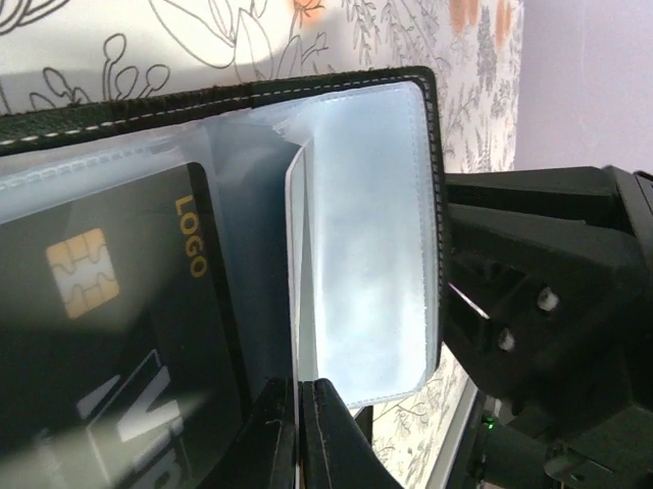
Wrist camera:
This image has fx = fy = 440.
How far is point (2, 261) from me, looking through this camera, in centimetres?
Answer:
That's 6 cm.
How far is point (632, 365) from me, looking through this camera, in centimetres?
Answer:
That's 12 cm.
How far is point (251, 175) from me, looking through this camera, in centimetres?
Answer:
That's 10 cm.
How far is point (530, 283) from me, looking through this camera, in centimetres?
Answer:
That's 14 cm.
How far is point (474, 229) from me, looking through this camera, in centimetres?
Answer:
That's 14 cm.
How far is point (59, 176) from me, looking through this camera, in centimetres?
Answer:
That's 6 cm.
